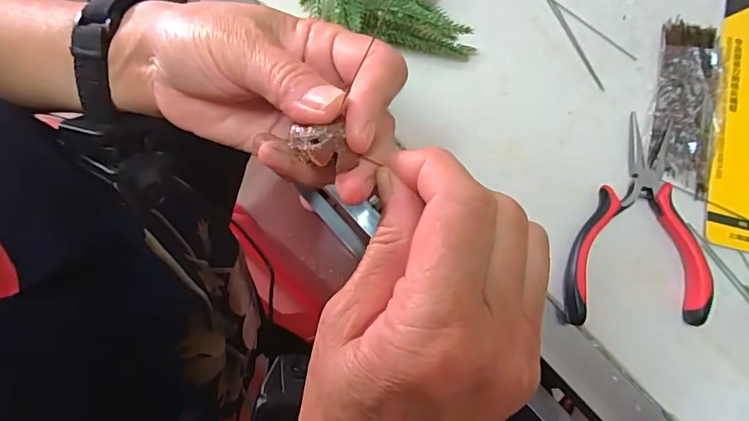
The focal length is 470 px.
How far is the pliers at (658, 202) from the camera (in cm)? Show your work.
Edges: (632, 113), (700, 325)
Real span parallel to the image plane: about 13.7 cm
Span in the image = sqrt((700 - 632)^2 + (325 - 113)^2) = 223 px
Depth = focal length * real span / span in the image = 470 * 13.7 / 223 = 28.9 cm
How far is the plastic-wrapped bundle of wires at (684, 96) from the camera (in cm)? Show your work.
Edges: (695, 24), (676, 182)
Real span parallel to the image plane: about 10.5 cm
Span in the image = sqrt((695 - 676)^2 + (182 - 24)^2) = 159 px
Depth = focal length * real span / span in the image = 470 * 10.5 / 159 = 31.0 cm
